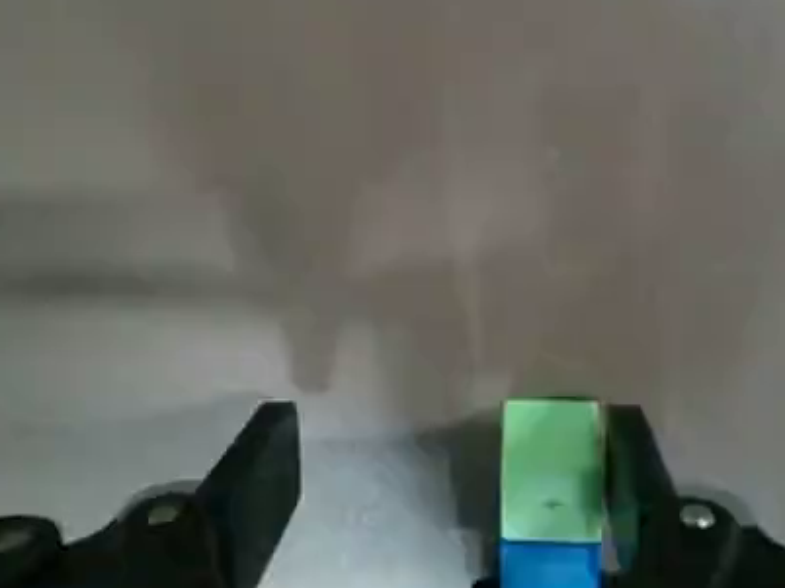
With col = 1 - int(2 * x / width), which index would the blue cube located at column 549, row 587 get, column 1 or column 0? Column 0.
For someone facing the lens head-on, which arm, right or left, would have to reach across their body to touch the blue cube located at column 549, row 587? Right.
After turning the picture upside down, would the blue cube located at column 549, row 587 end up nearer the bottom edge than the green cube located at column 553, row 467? No.
